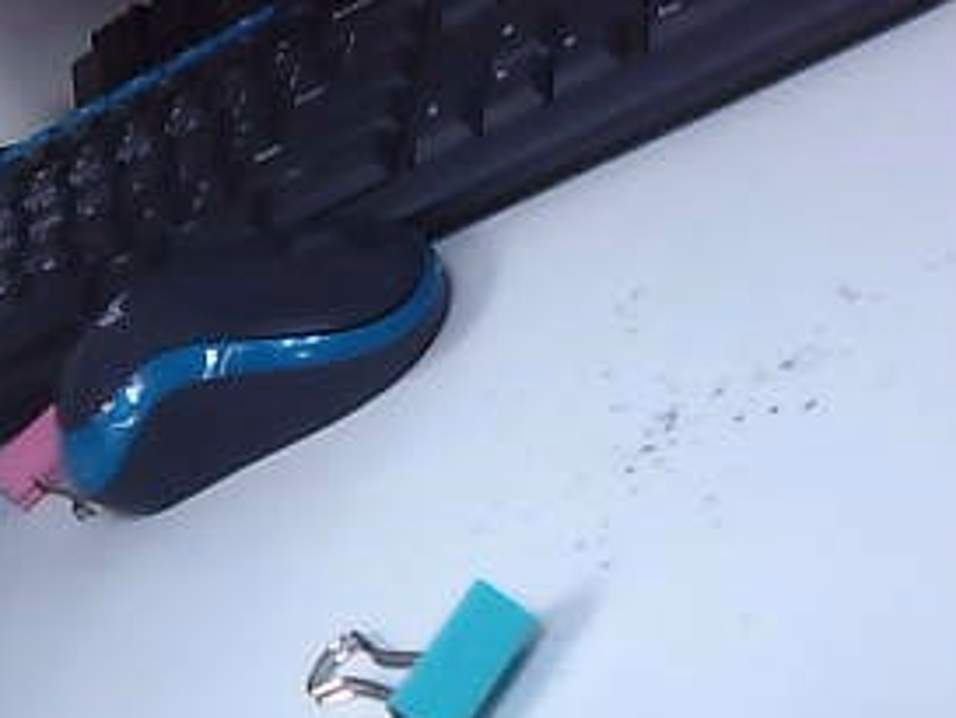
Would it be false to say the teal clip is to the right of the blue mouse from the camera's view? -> No.
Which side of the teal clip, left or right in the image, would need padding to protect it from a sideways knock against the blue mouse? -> Left.
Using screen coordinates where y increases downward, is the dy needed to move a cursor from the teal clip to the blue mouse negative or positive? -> Negative.
